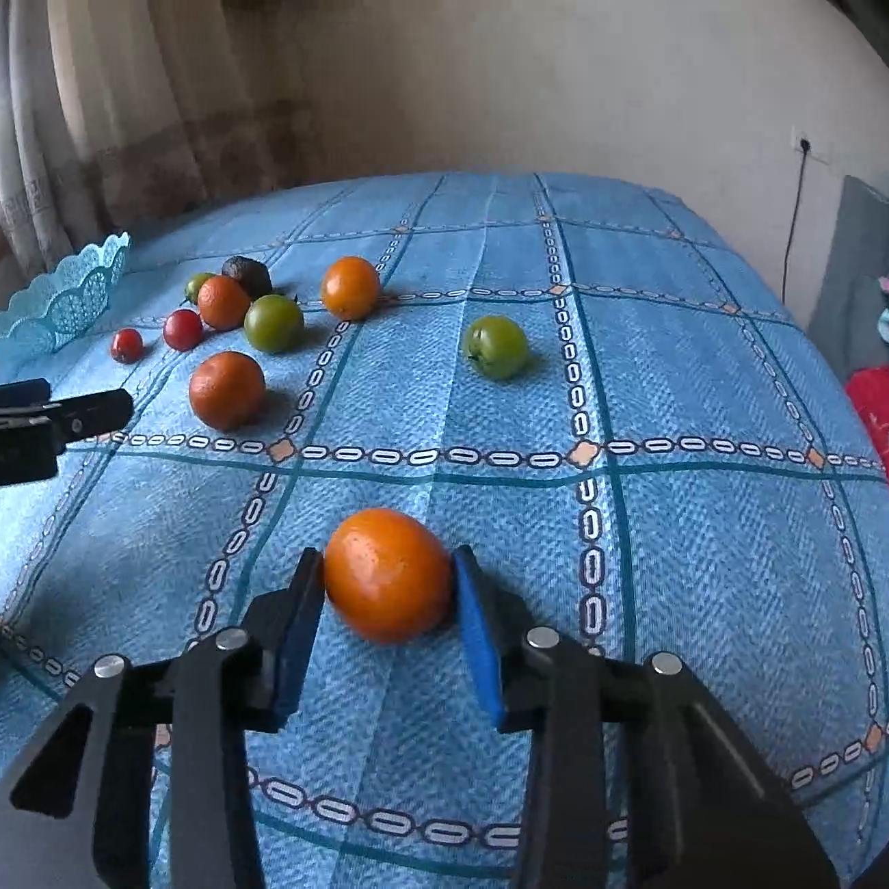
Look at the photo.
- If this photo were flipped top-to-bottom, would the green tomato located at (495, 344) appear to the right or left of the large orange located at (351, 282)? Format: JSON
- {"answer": "right"}
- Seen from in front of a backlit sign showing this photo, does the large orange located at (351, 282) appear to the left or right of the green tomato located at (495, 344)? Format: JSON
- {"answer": "left"}
